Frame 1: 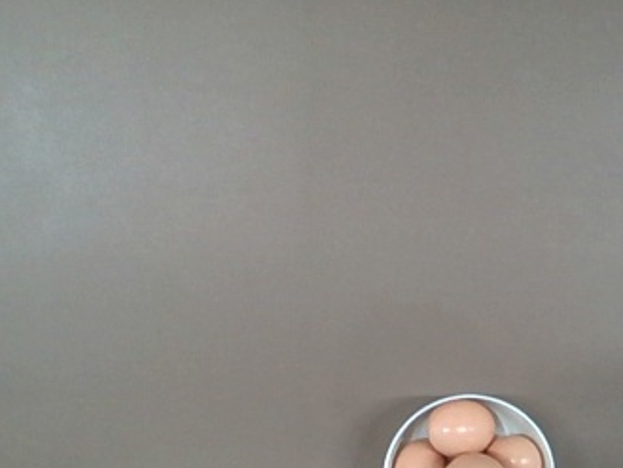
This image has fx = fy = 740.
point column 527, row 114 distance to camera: 530 millimeters
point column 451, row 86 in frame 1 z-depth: 534 millimeters
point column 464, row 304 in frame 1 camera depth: 534 millimeters
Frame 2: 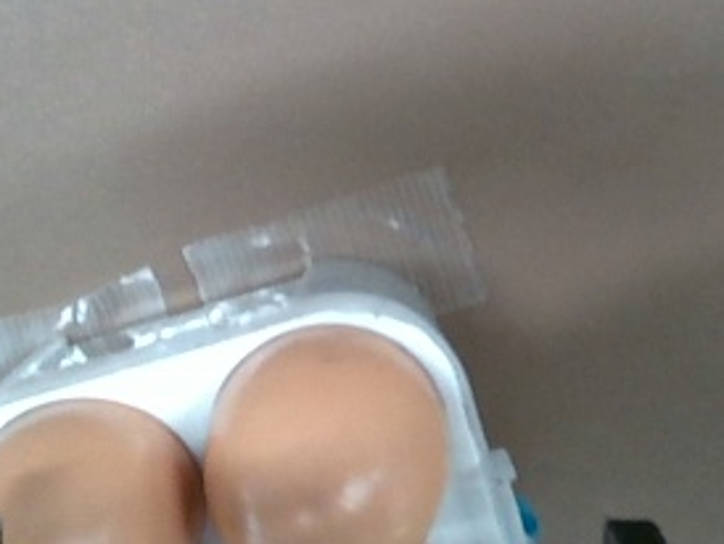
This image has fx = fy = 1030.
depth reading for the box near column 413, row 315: 186 millimeters
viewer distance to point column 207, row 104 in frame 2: 207 millimeters
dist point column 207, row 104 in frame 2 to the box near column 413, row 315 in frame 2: 62 millimeters
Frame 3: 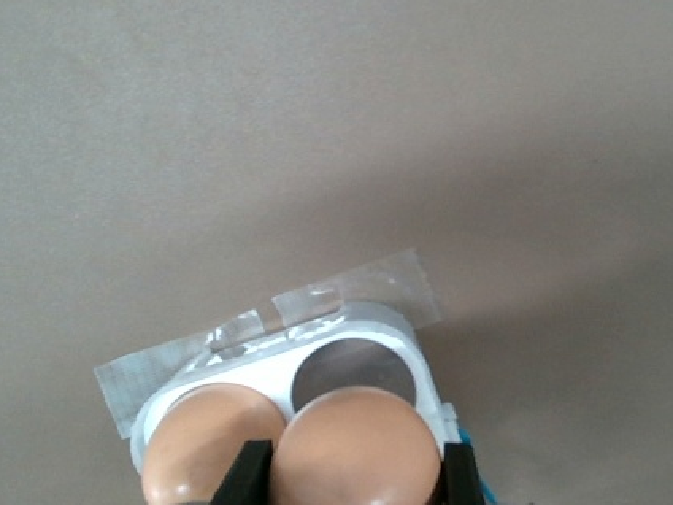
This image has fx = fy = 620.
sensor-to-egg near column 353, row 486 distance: 137 millimeters
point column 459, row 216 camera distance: 226 millimeters
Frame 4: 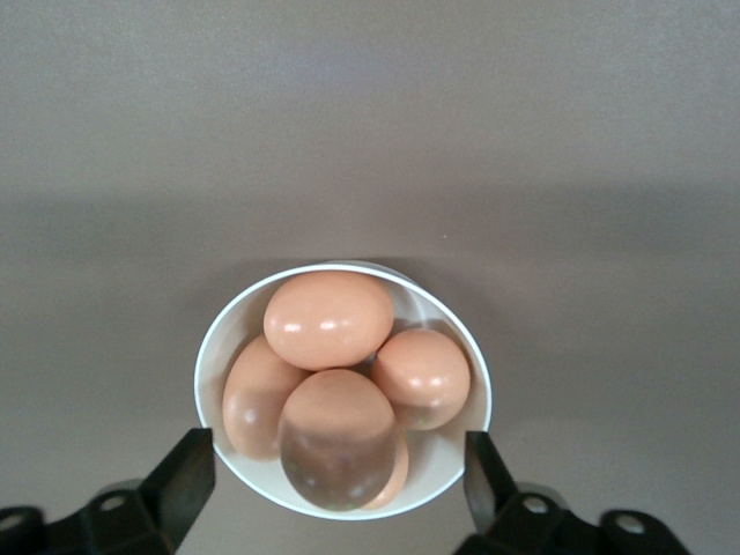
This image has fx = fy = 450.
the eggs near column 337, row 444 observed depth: 150 millimeters
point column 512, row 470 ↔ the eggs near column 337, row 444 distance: 135 millimeters
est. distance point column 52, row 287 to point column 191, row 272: 74 millimeters
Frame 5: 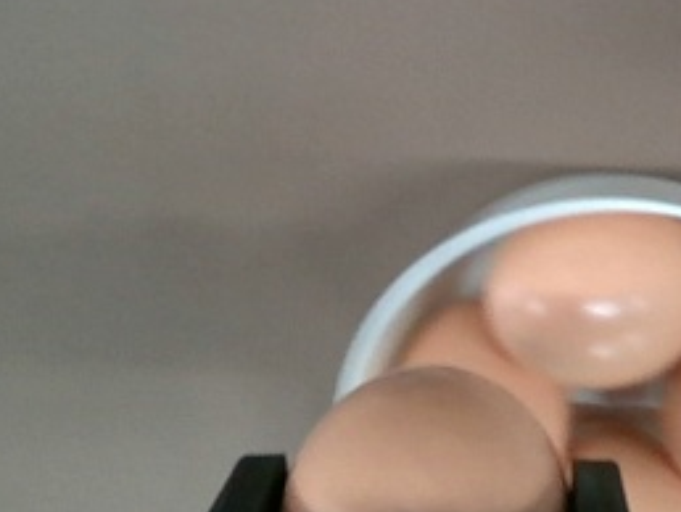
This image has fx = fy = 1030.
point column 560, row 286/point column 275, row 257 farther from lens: Point column 275, row 257
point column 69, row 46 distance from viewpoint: 256 millimeters
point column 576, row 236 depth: 206 millimeters
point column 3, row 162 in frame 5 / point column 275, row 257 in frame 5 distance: 73 millimeters
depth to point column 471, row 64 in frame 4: 179 millimeters
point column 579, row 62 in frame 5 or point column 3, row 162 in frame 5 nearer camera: Point column 579, row 62 in frame 5
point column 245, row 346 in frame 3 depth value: 235 millimeters
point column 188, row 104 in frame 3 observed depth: 225 millimeters
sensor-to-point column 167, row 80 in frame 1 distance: 550 millimeters
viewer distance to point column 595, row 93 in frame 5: 231 millimeters
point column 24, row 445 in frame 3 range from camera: 252 millimeters
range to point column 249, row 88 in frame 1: 546 millimeters
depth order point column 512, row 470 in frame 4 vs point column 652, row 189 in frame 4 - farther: Point column 512, row 470 in frame 4
